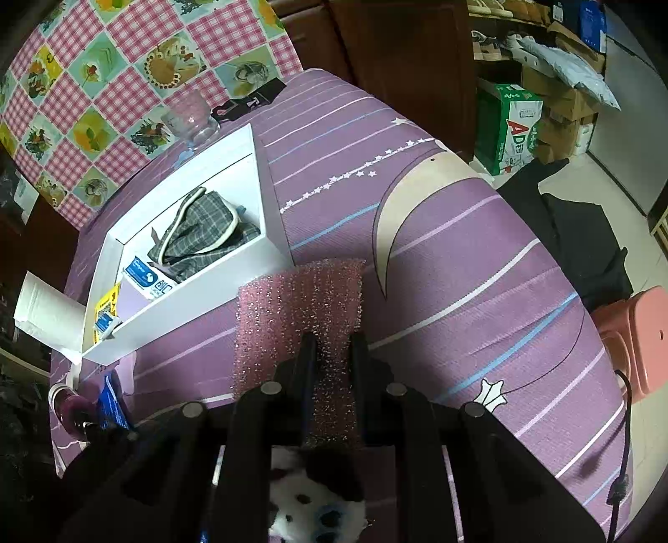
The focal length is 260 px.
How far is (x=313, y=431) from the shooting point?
0.100 meters

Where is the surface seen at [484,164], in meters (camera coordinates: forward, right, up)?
(0.833, 0.619, 0.450)

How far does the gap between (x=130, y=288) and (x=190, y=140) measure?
0.318m

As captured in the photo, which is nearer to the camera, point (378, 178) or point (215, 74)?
point (378, 178)

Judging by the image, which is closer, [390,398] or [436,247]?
[390,398]

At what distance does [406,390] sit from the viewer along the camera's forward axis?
76mm

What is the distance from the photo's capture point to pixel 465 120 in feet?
2.094

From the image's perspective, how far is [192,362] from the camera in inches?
6.51

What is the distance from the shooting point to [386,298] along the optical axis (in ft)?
0.472

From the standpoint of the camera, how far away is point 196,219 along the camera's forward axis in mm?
153

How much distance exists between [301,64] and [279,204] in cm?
44.8

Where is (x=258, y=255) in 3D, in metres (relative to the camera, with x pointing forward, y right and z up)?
(0.148, -0.043, 0.012)

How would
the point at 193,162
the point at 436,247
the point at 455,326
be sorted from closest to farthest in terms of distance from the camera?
the point at 455,326, the point at 436,247, the point at 193,162

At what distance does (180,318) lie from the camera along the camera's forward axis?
0.570ft

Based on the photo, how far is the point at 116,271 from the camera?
0.881 ft

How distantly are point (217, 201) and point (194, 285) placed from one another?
5.7cm

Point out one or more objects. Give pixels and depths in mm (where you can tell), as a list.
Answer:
- pink stool (639, 334)
- pink sponge (301, 309): 134 mm
- white open box (196, 293): 156 mm
- grey plaid cloth (201, 234): 146 mm
- clear glass jar (190, 117)
- pink checked cloth (125, 84)

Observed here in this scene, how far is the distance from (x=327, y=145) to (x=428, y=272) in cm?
16.9
